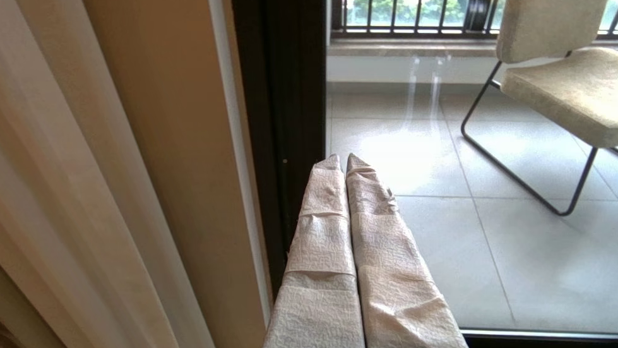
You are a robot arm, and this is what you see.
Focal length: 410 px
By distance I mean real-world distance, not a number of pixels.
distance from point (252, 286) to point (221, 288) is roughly 0.062m
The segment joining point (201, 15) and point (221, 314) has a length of 0.599m.
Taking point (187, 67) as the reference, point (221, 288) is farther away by 0.278m.
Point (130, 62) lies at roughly 0.501m from the camera.
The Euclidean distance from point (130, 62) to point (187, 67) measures 0.069m.
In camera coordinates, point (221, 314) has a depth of 0.832m.
